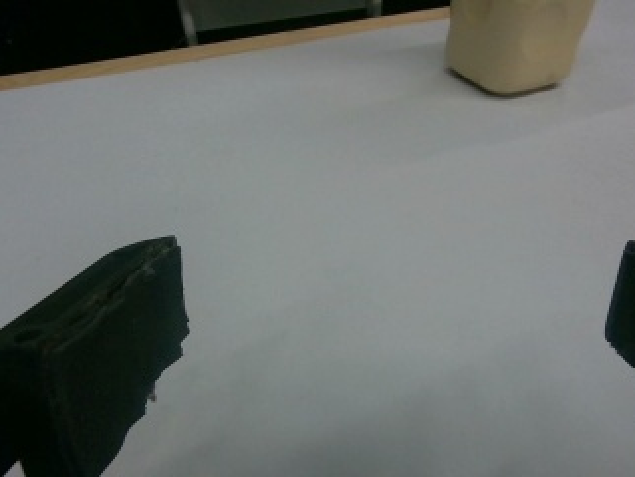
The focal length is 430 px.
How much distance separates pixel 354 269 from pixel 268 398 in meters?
0.07

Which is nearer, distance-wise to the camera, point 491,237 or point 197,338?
point 197,338

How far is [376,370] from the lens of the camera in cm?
16.2

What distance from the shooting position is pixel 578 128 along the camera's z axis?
28.5cm

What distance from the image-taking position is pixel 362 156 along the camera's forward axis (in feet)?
0.89

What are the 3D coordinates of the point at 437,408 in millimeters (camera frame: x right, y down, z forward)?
(43, 60, 149)

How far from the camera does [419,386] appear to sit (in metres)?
0.16

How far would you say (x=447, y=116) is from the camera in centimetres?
30.5

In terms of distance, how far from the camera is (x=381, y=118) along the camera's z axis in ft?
1.00

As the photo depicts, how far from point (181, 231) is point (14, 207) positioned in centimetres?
9.8

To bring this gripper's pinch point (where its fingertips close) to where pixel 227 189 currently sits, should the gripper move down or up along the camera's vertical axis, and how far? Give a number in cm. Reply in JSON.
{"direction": "up", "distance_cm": 3.5}

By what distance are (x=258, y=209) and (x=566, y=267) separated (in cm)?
15.7

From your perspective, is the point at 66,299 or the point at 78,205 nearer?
the point at 66,299

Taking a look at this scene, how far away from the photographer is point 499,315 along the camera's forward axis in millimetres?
176

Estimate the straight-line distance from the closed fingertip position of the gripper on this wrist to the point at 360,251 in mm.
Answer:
97

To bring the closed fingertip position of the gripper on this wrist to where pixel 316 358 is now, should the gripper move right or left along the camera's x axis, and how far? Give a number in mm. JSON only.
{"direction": "left", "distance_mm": 20}

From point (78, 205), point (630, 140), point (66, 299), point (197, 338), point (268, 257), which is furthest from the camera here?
point (630, 140)

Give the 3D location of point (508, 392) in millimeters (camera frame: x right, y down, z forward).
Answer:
(70, 56, 151)

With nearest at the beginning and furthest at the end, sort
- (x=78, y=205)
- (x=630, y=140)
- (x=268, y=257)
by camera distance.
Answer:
(x=268, y=257)
(x=78, y=205)
(x=630, y=140)

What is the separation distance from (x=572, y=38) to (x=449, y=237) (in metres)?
0.21

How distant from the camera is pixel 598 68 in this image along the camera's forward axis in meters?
0.36

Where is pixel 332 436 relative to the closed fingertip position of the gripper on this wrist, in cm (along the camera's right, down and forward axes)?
(-1.4, 5.9, 3.3)

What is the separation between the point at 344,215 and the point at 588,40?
369 millimetres

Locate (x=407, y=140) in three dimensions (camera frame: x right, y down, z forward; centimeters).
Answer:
(6.0, -6.5, 28.2)

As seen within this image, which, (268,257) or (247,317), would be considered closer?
(247,317)

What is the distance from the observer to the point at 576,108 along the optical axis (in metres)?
0.31

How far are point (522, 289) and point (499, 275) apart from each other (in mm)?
12
